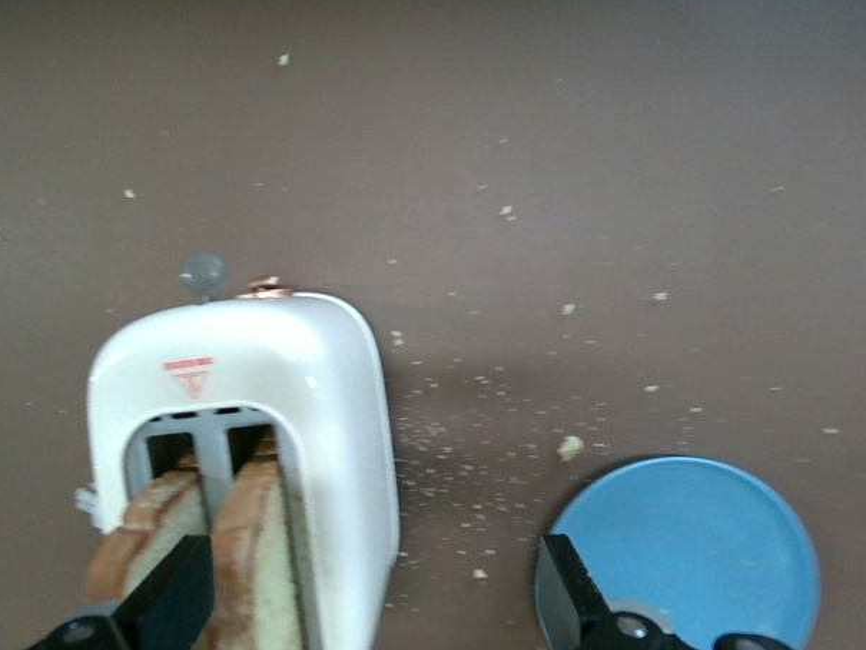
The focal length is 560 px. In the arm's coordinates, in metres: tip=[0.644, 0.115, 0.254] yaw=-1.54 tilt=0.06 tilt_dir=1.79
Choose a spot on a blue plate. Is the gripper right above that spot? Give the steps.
Blue plate: pixel (686, 537)
Spot straight below the gripper: (421, 384)
Offset right in the image: about 0.198 m
Offset up in the image: about -0.119 m
Image right, in the arm's axes = (cos(yaw), sin(yaw)) = (cos(-1.54), sin(-1.54)) = (0.031, -1.000)
Image up, in the arm's axes = (-sin(yaw), cos(yaw)) = (1.000, 0.031)
Move = offset right * image right + offset up * image up = 0.198 * (0.031, -1.000) + (-0.119) * (1.000, 0.031) = (-0.113, -0.202) m
New position = tip + move = (0.644, 0.115) + (-0.113, -0.202) = (0.531, -0.087) m
Distance to move = sqrt((-0.113)^2 + (-0.202)^2) = 0.231 m
Lined up (within 0.02 m)? 0.231 >= 0.02, so no
